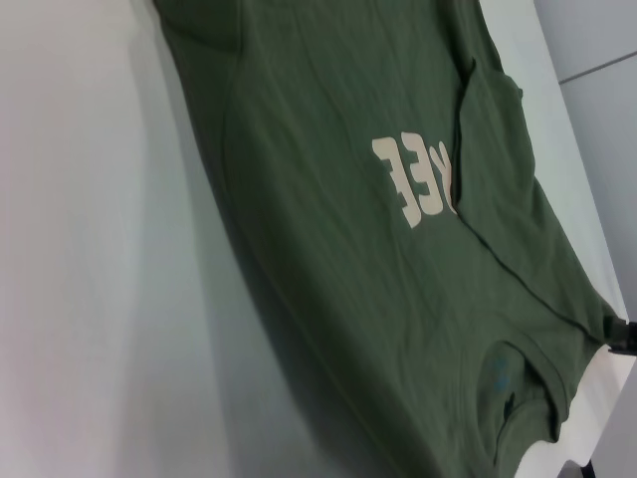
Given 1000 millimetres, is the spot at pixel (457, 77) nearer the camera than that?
yes
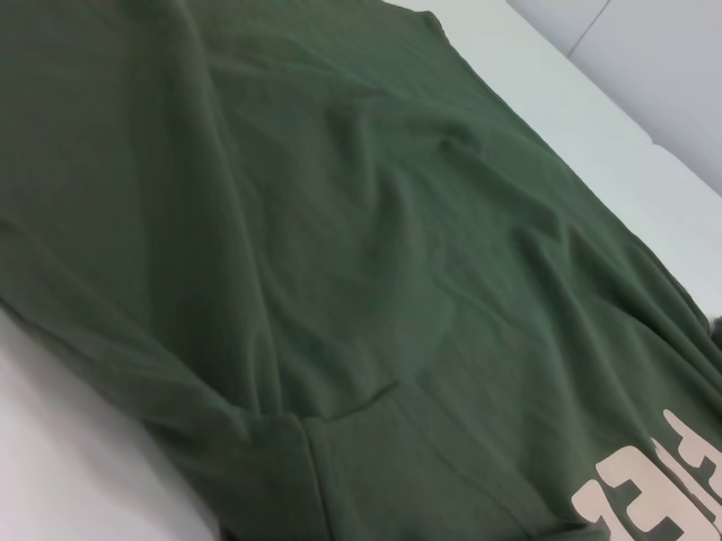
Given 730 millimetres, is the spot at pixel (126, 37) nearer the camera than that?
yes
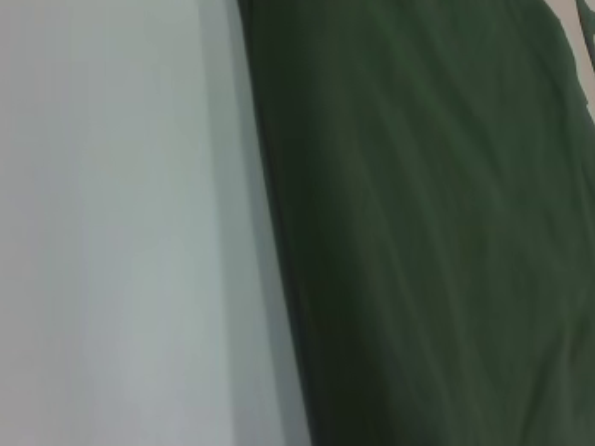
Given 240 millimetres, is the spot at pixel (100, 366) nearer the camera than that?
yes
